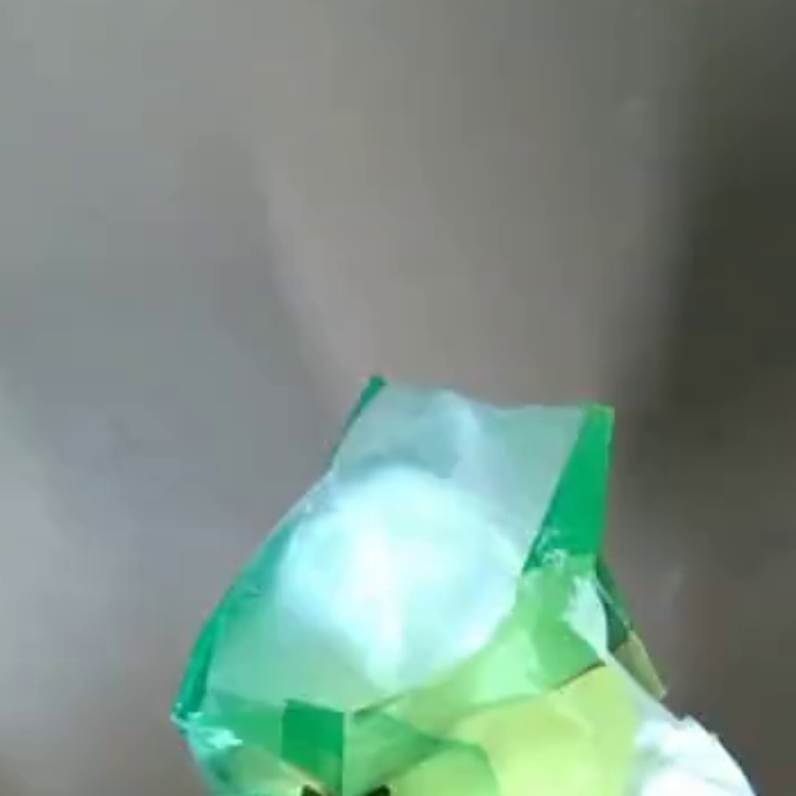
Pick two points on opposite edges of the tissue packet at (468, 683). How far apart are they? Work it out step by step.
Actual size ~ 8.1 cm
Opposite edges: (209, 788), (630, 619)
Apparent size = sqrt((630 - 209)**2 + (788 - 619)**2) = 454 px
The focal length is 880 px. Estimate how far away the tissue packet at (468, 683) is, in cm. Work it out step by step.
Distance = focal length * actual size / apparent size = 880 * 8.1 / 454 = 15.7 cm
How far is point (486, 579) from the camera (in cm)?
14.6
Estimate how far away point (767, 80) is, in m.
0.29
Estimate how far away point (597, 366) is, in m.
0.33
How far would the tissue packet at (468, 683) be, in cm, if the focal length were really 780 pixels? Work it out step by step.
Distance = focal length * actual size / apparent size = 780 * 8.1 / 454 = 13.9 cm
